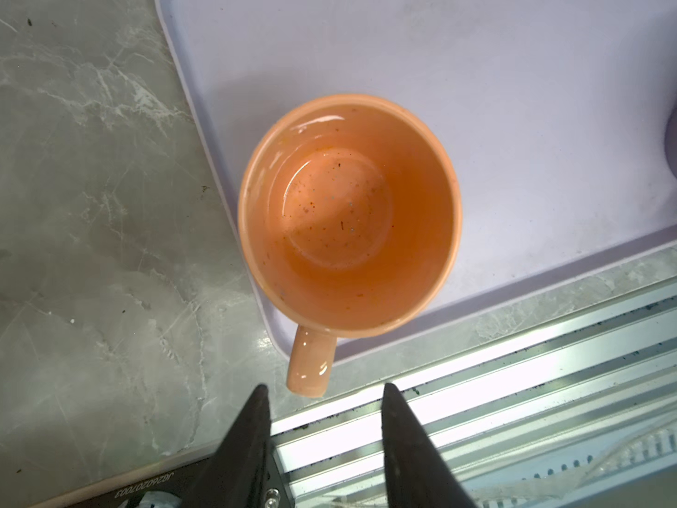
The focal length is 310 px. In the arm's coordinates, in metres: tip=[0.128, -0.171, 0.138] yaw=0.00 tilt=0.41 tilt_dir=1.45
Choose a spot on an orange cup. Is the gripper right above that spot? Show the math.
Orange cup: at (351, 198)
Where the gripper would land: (323, 340)
Gap right in the image ≈ 0.021 m
Gap up in the image ≈ 0.060 m
Image right, in the arm's axes = (cos(yaw), sin(yaw)) = (cos(0.00), sin(0.00)) = (1.000, 0.000)
Image up, in the arm's axes = (-sin(yaw), cos(yaw)) = (0.000, 1.000)
Move = gap right × image right + gap up × image up = 0.021 × (1.000, 0.000) + 0.060 × (0.000, 1.000) = (0.021, 0.060) m
Target = tip + move = (0.128, -0.171) + (0.021, 0.060) = (0.149, -0.111) m
Distance to move = √(0.021² + 0.060²) = 0.064 m
Lined up (within 0.02 m)? 0.064 ≥ 0.02, so no
